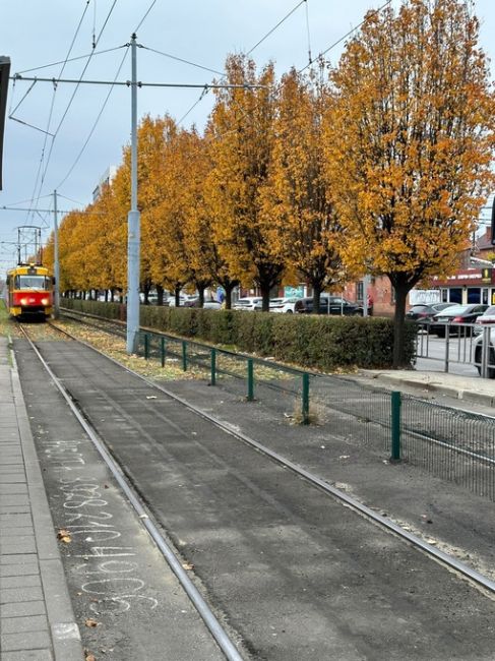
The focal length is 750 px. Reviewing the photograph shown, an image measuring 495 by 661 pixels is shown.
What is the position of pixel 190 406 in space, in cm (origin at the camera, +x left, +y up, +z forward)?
(100, -133, 1327)

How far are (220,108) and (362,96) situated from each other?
10.1m

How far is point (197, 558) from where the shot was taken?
5.62 metres

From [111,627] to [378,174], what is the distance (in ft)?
45.3

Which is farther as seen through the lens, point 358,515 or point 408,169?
point 408,169

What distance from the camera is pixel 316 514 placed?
681cm

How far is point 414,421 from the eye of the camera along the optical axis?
9.01 metres

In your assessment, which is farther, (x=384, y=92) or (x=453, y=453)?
(x=384, y=92)

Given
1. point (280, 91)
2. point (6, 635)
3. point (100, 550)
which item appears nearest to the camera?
point (6, 635)

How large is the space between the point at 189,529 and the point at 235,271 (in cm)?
1991

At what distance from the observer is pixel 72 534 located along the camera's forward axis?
20.2 feet

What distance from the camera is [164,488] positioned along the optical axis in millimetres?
7719

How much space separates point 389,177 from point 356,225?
1.60 meters

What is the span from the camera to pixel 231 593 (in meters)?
4.92

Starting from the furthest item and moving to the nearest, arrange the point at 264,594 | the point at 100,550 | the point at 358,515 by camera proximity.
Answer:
the point at 358,515 → the point at 100,550 → the point at 264,594

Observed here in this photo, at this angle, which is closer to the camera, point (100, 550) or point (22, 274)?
point (100, 550)

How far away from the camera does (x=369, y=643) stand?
418cm

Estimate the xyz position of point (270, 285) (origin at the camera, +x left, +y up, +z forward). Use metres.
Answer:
(-0.82, 1.60, 26.55)

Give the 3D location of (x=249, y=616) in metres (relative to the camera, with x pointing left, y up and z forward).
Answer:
(-0.01, -1.73, 4.54)

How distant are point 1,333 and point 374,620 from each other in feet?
111

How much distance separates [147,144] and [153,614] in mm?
41986

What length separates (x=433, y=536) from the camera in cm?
614

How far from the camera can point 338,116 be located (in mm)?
17672
